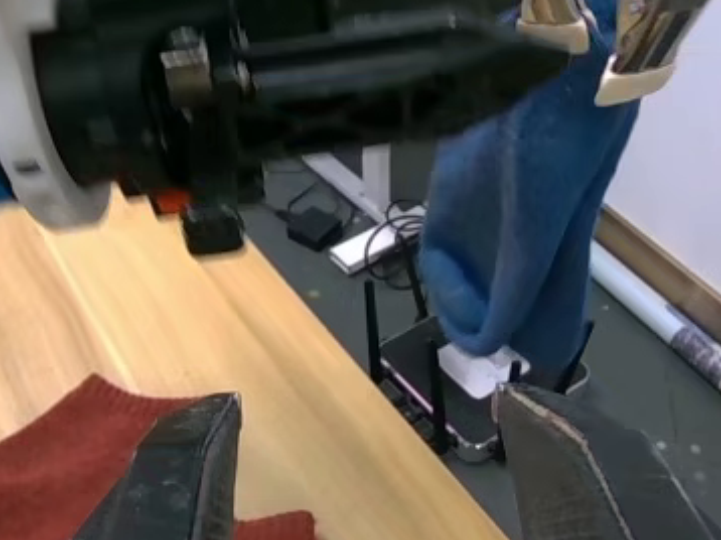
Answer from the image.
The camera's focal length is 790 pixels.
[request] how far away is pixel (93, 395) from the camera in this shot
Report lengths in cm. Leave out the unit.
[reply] 36.4
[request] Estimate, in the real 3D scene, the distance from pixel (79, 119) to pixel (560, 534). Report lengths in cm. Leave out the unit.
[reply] 13.3
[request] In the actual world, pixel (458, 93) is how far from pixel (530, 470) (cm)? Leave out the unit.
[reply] 9.8
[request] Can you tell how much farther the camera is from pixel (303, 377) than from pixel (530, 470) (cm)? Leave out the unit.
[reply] 30.0
